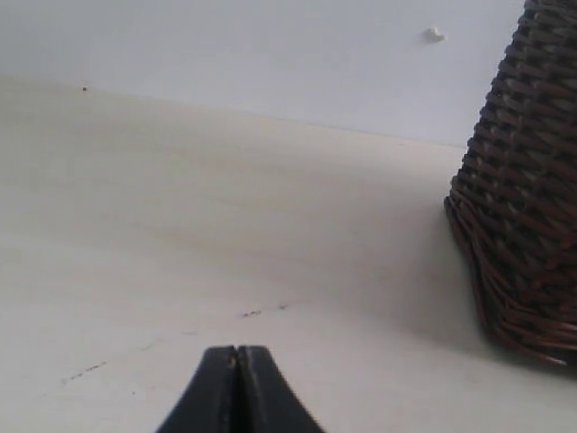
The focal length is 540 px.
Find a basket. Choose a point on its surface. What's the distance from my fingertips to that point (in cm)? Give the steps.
Where the fingertips would meet: pixel (239, 386), depth: about 12.0 cm
Basket: pixel (533, 188), depth: about 35.3 cm
Forward = object depth - fingertip depth = 35.3 - 12.0 = 23.3 cm
Right of the fingertips: about 19.2 cm
Down from the fingertips: about -6.5 cm
Total distance = sqrt(forward^2 + right^2 + down^2) = sqrt(23.3^2 + 19.2^2 + (-6.5)^2) = 30.9 cm
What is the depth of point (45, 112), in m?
0.594
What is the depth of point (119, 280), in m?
0.389
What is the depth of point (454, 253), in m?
0.463
